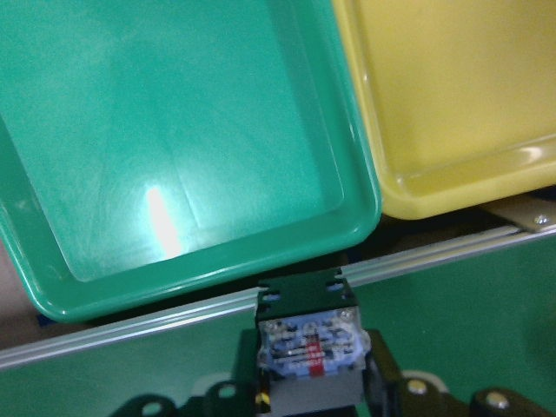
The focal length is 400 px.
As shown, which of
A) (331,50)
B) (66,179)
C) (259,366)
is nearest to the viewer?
(259,366)

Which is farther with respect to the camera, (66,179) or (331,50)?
(66,179)

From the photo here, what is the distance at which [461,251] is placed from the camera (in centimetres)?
26.2

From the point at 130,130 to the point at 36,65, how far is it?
0.251 ft

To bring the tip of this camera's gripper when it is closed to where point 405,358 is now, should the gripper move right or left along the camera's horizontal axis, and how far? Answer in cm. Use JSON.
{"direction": "right", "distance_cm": 6.4}

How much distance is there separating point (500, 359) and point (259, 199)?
0.182m

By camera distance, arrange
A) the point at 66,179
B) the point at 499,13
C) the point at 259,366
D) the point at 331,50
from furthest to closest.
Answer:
the point at 66,179 > the point at 499,13 > the point at 331,50 > the point at 259,366

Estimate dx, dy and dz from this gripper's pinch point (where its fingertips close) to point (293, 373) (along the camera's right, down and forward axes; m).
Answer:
(-0.007, -0.004, -0.029)

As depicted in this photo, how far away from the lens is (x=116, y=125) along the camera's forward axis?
11.09 inches

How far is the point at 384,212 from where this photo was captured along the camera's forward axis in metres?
0.278

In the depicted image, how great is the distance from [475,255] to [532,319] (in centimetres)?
4.7

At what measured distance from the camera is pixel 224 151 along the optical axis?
0.926 feet

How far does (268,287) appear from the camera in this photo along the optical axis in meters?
0.158

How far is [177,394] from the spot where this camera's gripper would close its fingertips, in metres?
0.129

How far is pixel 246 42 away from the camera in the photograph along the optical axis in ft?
0.875

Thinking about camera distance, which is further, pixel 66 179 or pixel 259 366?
pixel 66 179

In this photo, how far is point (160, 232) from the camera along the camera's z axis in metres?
0.296

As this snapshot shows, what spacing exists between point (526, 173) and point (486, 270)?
0.084 meters

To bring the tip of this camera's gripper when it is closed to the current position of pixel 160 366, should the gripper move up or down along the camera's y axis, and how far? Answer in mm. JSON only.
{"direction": "down", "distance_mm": 41}

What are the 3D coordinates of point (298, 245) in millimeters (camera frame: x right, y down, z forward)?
(13, 27, 292)

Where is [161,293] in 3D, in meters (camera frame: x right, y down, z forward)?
(-0.087, 0.062, 0.298)

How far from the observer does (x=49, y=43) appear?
0.893 ft

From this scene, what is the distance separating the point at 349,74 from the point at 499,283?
152mm

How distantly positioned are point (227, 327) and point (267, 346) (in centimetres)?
13.6

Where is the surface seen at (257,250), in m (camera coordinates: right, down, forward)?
(-0.016, 0.031, 0.296)

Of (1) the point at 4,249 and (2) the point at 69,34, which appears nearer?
(2) the point at 69,34

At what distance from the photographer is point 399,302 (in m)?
0.245
